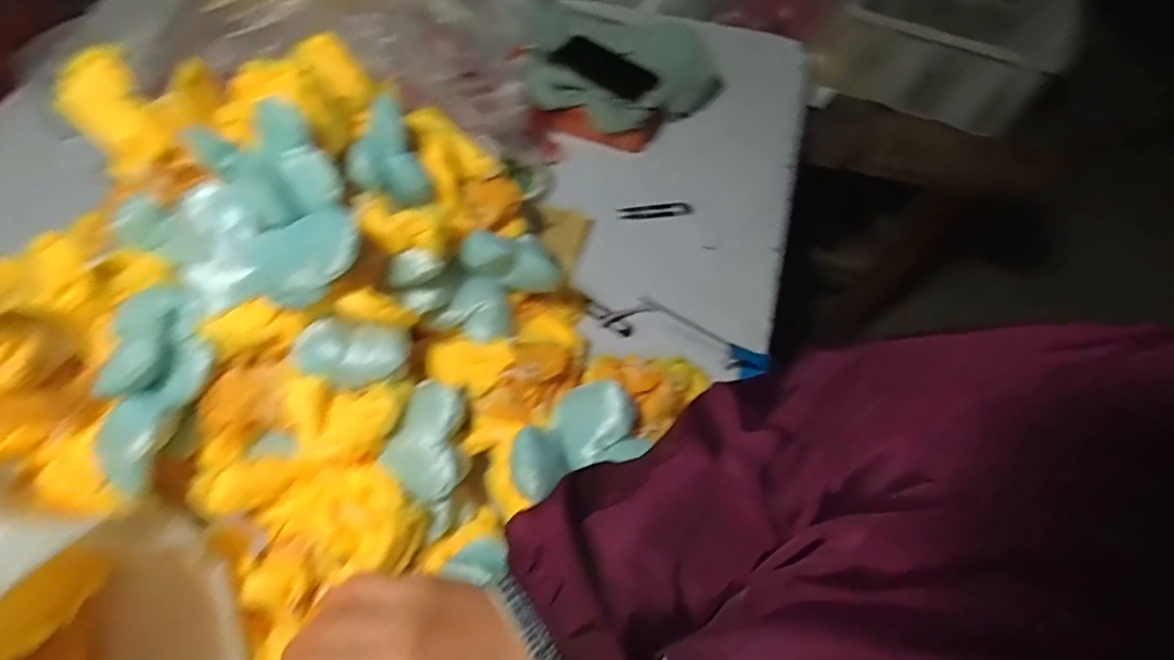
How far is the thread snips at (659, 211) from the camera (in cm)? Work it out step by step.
Opposite edges: (617, 215), (693, 207)
Actual size ≈ 10.9 cm
Apparent size = √((693 − 617)² + (215 − 207)²) = 76 px
Focal length ≈ 600 px
Distance from the camera = focal length × actual size / apparent size = 600 × 10.9 / 76 = 86.1 cm
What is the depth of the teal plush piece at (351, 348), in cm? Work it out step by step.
Opposite edges: (293, 344), (405, 363)
Actual size ≈ 11.2 cm
Apparent size = √((405 − 293)² + (363 − 344)²) = 114 px
Distance from the camera = focal length × actual size / apparent size = 600 × 11.2 / 114 = 58.9 cm
